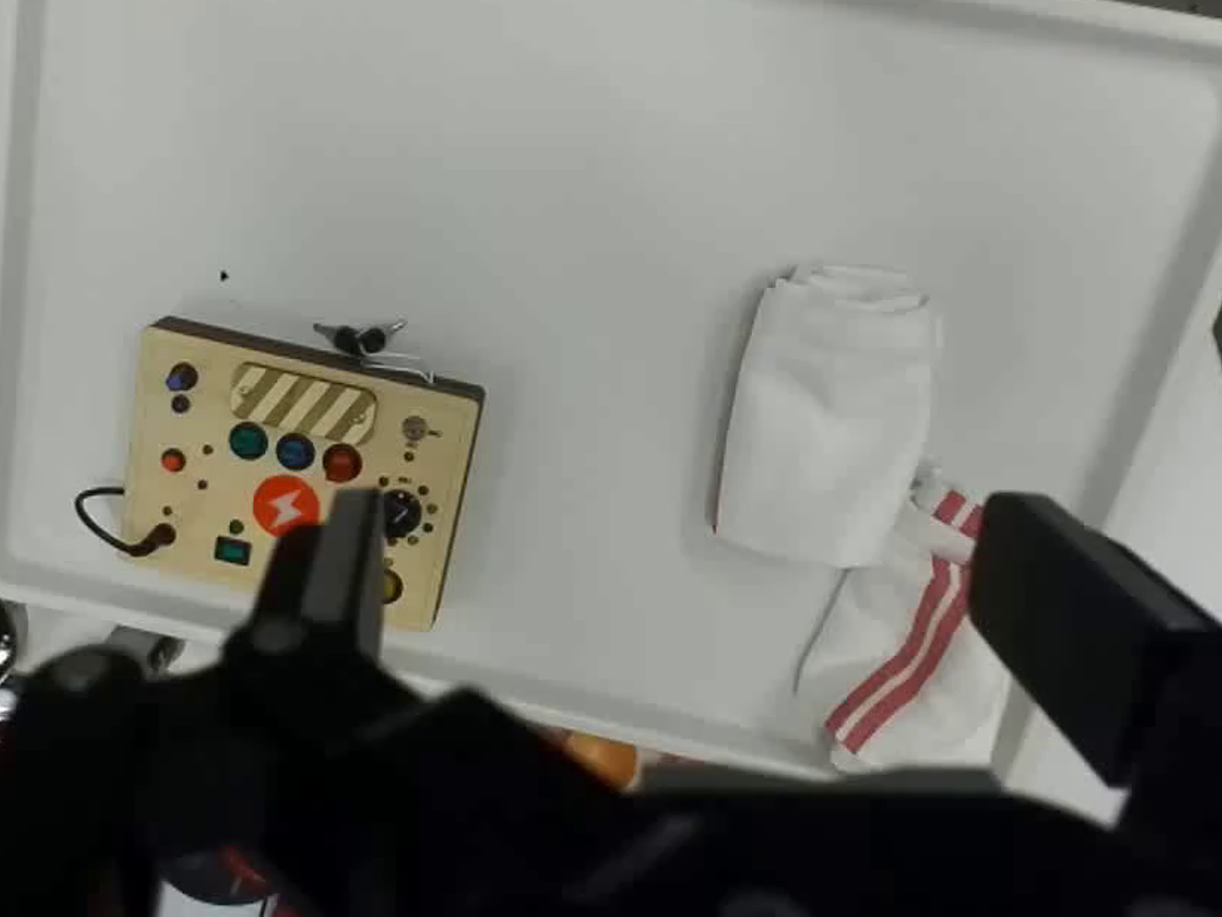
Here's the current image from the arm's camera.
(1) To grasp the white towel located at [826, 434], what opening width is needed?
[A] 102 millimeters [B] 71 millimeters
Solution: [A]
(2) What is the maximum extent of the white towel located at [826, 434]?
[A] 105 millimeters [B] 69 millimeters [C] 45 millimeters [D] 160 millimeters
Solution: [D]
(3) Give the depth of the white tray located at [497, 119] relative to the camera.
[A] 323 millimeters [B] 587 millimeters
Solution: [B]
(4) In three-dimensional space, how far apart are the black dial located at [404, 497] and the white towel located at [826, 434]?
[A] 608 millimeters [B] 144 millimeters [C] 233 millimeters [D] 377 millimeters
Solution: [C]
